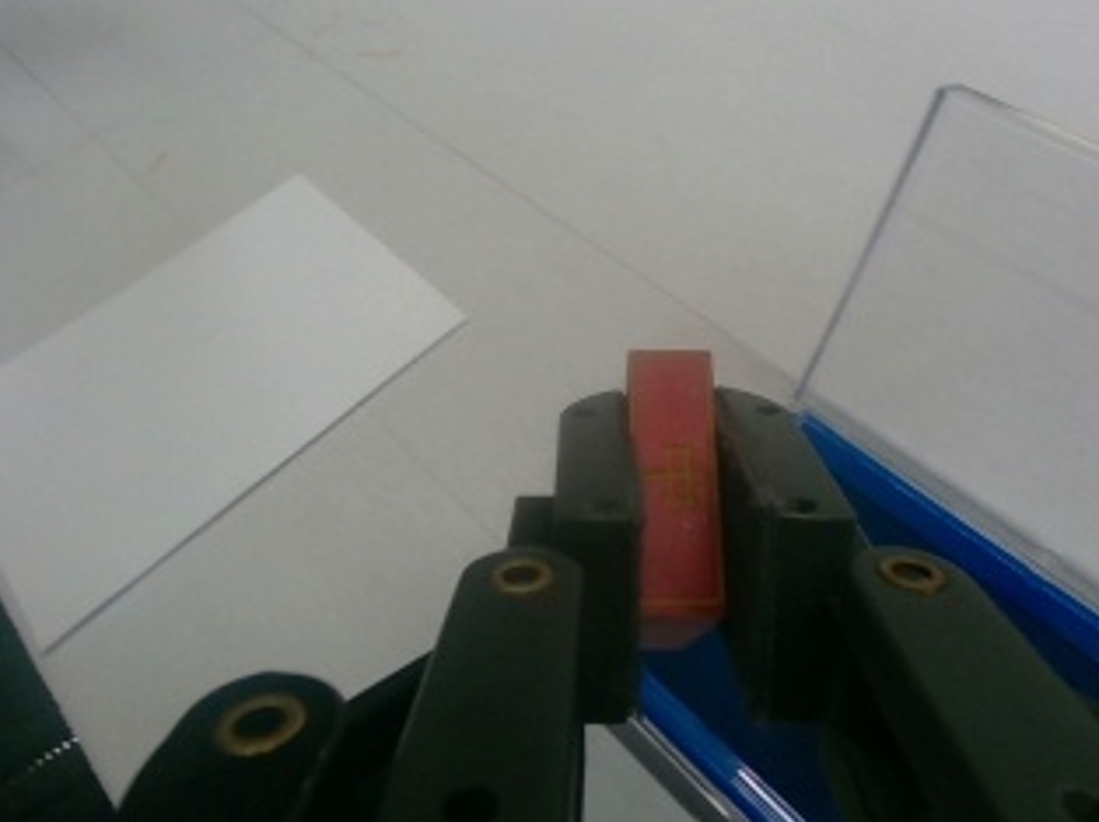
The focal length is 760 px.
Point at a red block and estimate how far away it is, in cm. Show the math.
Position in the image: (677, 491)
Edge pixels: (669, 353), (684, 646)
Span in the image = sqrt((684 - 669)^2 + (646 - 353)^2) = 293 px
Physical span ≈ 3.9 cm
Distance from the camera = focal length * physical span / span in the image = 760 * 3.9 / 293 = 10.1 cm
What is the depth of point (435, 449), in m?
0.22
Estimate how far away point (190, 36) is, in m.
0.35
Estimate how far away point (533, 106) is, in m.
0.30
